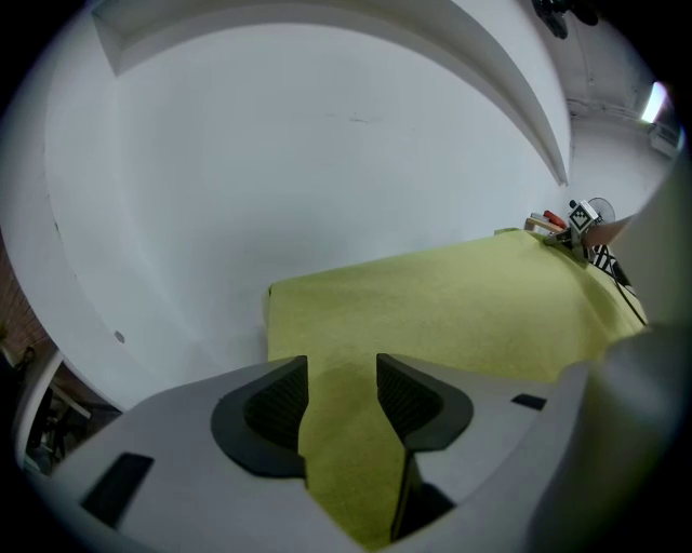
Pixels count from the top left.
Find the distance between point (x=427, y=205) and the camera. Measure in mm. Digits only. 489
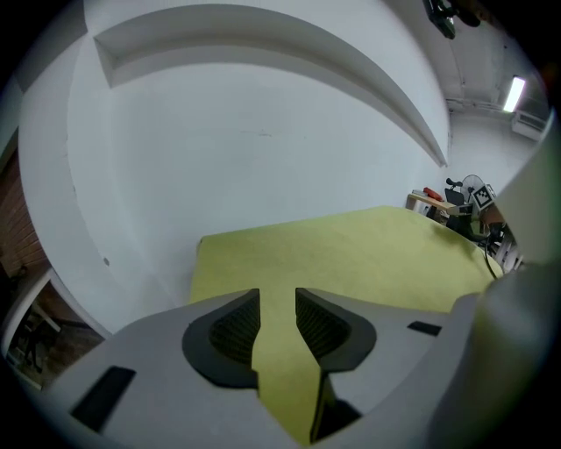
Find the distance between point (x=191, y=178) and the camera. Measure in mm. Digits only. 403
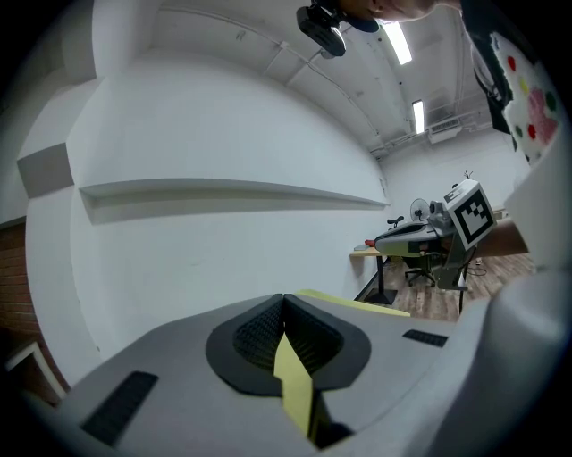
Find the distance between point (x=301, y=162) and the camera. Measure in mm. Digits only. 1071
